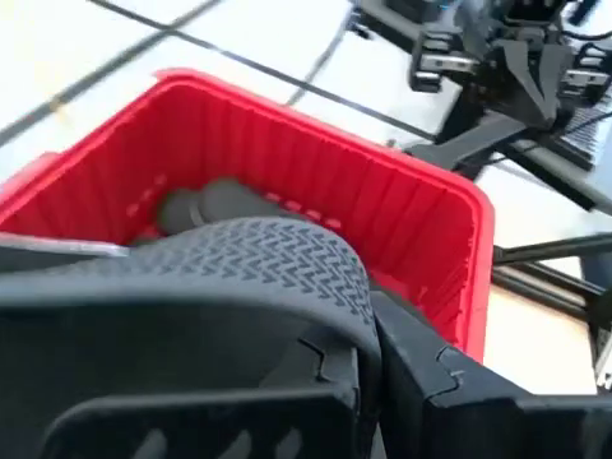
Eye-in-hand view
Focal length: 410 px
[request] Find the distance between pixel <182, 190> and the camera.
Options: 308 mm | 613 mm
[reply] 613 mm
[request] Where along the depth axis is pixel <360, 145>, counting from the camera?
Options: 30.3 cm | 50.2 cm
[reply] 50.2 cm
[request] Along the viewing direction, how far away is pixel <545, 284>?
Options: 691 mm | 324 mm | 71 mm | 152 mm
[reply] 691 mm
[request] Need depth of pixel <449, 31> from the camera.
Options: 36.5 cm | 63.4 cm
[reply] 36.5 cm
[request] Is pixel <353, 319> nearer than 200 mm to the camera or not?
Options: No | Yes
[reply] Yes
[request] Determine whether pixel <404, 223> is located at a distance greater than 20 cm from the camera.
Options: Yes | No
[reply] Yes
